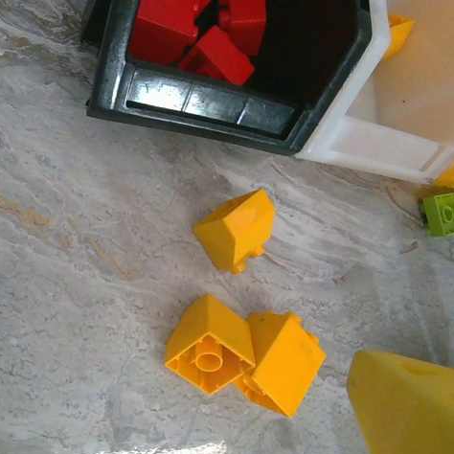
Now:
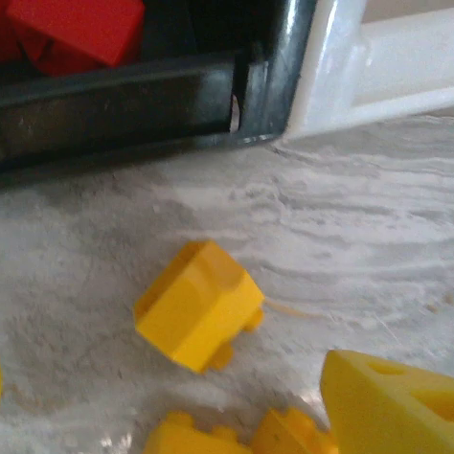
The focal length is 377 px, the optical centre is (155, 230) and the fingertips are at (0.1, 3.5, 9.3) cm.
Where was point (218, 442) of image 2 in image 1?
[233, 313]
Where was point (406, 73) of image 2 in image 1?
[352, 144]
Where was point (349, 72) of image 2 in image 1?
[333, 133]
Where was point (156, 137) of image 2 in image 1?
[250, 129]
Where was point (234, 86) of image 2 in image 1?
[290, 120]
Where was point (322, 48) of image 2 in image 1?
[329, 117]
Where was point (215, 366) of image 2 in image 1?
[235, 270]
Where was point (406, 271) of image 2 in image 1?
[326, 257]
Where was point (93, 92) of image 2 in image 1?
[239, 95]
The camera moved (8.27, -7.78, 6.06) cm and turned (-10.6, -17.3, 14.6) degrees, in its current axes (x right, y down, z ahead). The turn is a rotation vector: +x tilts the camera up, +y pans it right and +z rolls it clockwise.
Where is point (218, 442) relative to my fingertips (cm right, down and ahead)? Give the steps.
Match in image 1: (233, 313)
Lens distortion: small
With the camera's turn undone = (233, 313) rotated by (10.6, 17.3, -14.6) degrees = (372, 208)
Disparity in y = 208 - 442 = -234 px
Pixels from centre = 208 - 230 = -22 px
Depth = (focal length × move down - pixels from centre × move ahead) / disparity = (377 × (-7.78) - (-22) × 6.06) / (-234) = (-2933.06 - (-133.32)) / (-234) = -2799.74 / (-234) = 12.0 cm
Right of the camera = (x - centre x) × depth / focal length = (218 - 155) × 12.0 / 377 = 2.0 cm
Down from the camera = (y - centre y) × depth / focal length = (442 - 230) × 12.0 / 377 = 6.7 cm
From the fingertips = (right, down, depth) - fingertips = (2.0, 6.7, 12.0) - (0.1, 3.5, 9.3) = (1.9, 3.2, 2.7) cm
Between the fingers? no
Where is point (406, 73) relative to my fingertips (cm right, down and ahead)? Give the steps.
Match in image 1: (352, 144)
Lens distortion: small
With the camera's turn undone = (352, 144) rotated by (10.6, 17.3, -14.6) degrees = (506, -49)
Disparity in y = -49 - 73 = -122 px
Pixels from centre = -49 - 230 = -279 px
Depth = (focal length × move down - pixels from centre × move ahead) / disparity = (377 × (-7.78) - (-279) × 6.06) / (-122) = (-2933.06 - (-1690.74)) / (-122) = -1242.32 / (-122) = 10.2 cm
Right of the camera = (x - centre x) × depth / focal length = (406 - 155) × 10.2 / 377 = 6.8 cm
Down from the camera = (y - centre y) × depth / focal length = (73 - 230) × 10.2 / 377 = -4.2 cm
From the fingertips = (right, down, depth) - fingertips = (6.8, -4.2, 10.2) - (0.1, 3.5, 9.3) = (6.7, -7.7, 0.9) cm
Between the fingers? no
